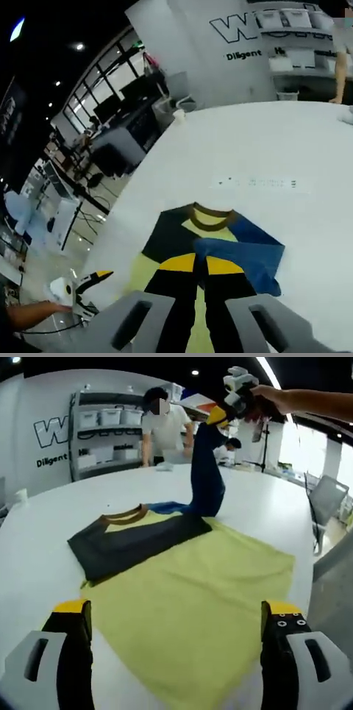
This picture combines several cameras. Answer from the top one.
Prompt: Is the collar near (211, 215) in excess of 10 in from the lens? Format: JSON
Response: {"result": true}

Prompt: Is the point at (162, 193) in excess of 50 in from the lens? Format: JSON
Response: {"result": false}

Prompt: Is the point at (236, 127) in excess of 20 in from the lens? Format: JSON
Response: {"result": true}

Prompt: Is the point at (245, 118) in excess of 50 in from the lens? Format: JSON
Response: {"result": false}

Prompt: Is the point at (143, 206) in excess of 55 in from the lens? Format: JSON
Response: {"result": false}

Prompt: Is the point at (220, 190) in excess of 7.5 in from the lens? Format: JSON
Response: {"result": true}

